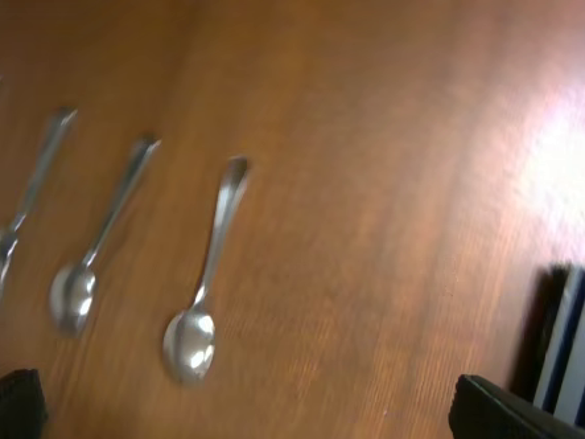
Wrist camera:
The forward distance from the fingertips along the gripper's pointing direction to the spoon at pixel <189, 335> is 21 cm.
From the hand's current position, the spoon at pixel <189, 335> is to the left.
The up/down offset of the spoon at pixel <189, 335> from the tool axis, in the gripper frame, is 14 cm down.
